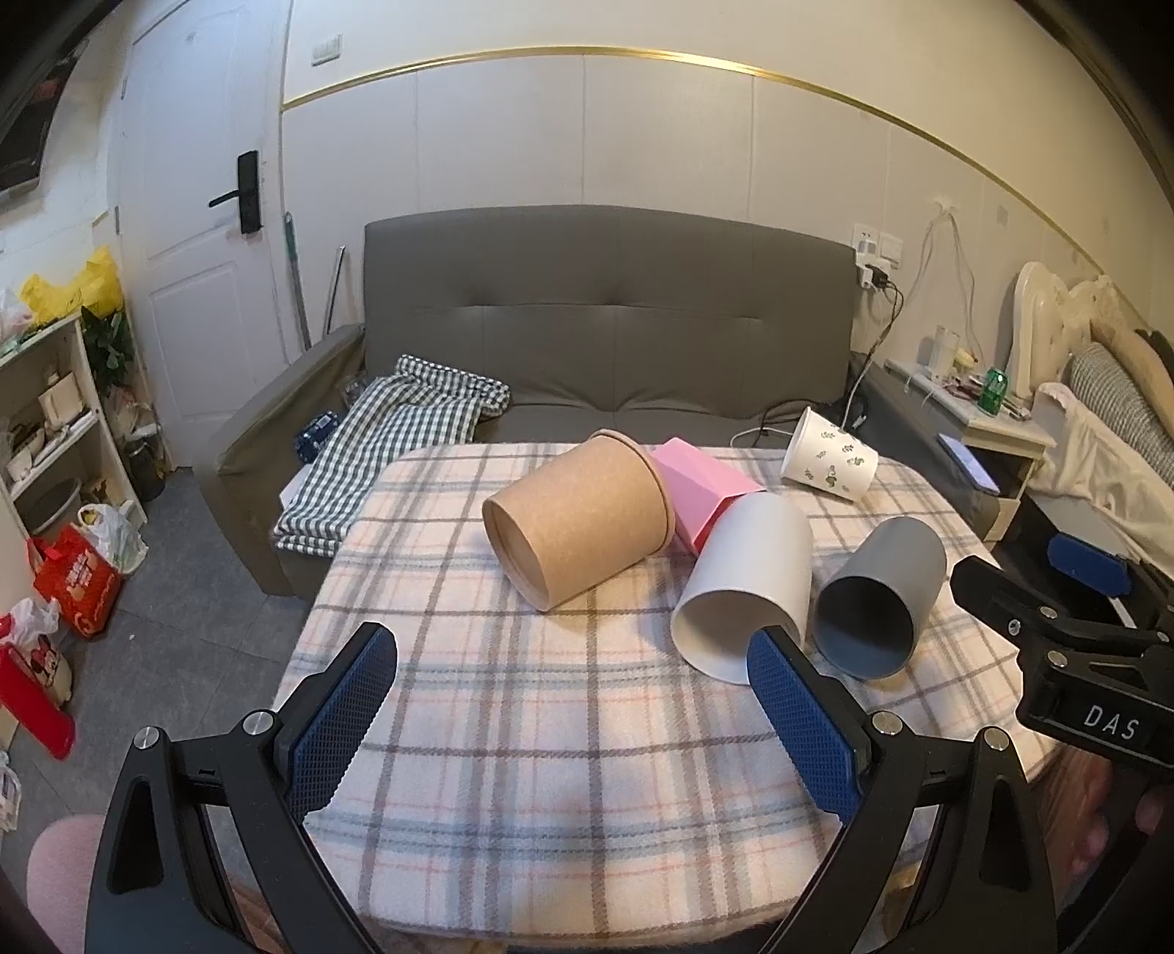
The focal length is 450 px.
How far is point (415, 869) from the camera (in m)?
0.139
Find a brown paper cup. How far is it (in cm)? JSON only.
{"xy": [593, 511], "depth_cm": 24.3}
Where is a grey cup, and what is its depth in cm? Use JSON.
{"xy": [874, 607], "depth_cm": 25.6}
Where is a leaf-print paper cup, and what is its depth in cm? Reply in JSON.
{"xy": [825, 459], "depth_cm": 35.0}
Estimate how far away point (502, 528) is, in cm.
25.3
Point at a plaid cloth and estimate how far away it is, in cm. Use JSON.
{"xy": [397, 412], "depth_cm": 81.6}
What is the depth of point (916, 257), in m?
0.828
